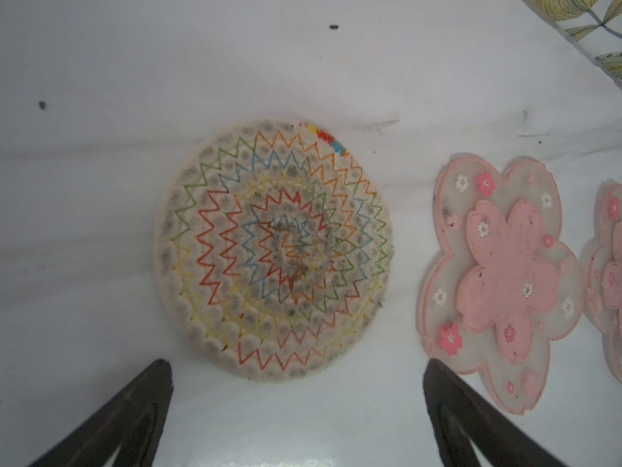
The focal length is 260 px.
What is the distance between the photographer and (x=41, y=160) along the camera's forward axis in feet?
0.271

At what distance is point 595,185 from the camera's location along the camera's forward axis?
0.227m

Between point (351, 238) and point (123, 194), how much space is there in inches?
3.75

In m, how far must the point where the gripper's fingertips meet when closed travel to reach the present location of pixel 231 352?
0.028

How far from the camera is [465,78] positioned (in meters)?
0.168

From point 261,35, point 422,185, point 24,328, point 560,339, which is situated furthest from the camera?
point 560,339

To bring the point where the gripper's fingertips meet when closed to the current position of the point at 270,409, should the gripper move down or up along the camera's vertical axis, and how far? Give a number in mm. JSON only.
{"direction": "down", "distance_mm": 22}

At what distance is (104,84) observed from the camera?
90 mm

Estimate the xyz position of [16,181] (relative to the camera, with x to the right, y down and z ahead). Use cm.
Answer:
(-9.6, -1.6, 8.0)

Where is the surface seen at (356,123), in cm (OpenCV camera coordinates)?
(2.2, -5.2, 13.3)

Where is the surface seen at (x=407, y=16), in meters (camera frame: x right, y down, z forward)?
(0.054, -0.115, 0.149)

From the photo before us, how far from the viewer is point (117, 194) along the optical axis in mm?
91

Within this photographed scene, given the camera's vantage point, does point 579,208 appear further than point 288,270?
Yes

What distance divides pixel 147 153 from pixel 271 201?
0.164 ft

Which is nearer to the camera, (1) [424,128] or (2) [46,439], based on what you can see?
(2) [46,439]

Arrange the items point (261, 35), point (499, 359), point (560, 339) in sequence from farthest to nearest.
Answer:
point (560, 339)
point (499, 359)
point (261, 35)

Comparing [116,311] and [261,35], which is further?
[261,35]

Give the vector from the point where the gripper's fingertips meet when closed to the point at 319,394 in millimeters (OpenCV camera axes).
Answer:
(10, 20, 28)

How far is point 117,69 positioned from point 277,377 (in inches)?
5.05

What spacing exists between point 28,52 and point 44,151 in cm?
3.1

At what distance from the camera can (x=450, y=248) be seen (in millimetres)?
156

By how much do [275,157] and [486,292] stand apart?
150mm

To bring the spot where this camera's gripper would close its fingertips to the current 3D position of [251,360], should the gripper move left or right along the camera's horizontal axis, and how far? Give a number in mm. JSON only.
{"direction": "left", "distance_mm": 18}

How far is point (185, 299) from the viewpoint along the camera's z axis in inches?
3.91

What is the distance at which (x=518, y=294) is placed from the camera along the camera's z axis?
18.2 centimetres

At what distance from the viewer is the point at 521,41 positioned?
0.633 ft

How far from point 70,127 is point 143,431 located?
0.319 feet
